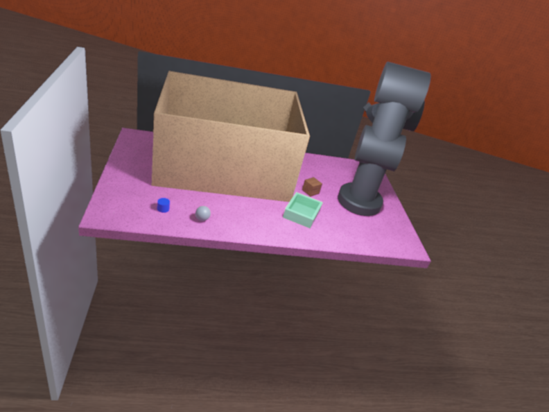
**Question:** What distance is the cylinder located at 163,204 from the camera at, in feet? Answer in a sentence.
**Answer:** The cylinder located at 163,204 is at a depth of 3.6 feet.

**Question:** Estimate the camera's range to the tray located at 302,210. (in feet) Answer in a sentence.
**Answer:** The picture puts the tray located at 302,210 at a depth of 4.1 feet.

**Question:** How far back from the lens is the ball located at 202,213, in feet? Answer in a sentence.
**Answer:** Along the camera's viewing axis, the ball located at 202,213 is 3.6 feet out.

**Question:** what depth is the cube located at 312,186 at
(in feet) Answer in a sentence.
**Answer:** The camera is separated from the cube located at 312,186 by 4.3 feet.

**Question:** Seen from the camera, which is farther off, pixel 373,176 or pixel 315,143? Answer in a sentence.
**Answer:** Looking at pixel 373,176 and pixel 315,143, the one further back is pixel 315,143.

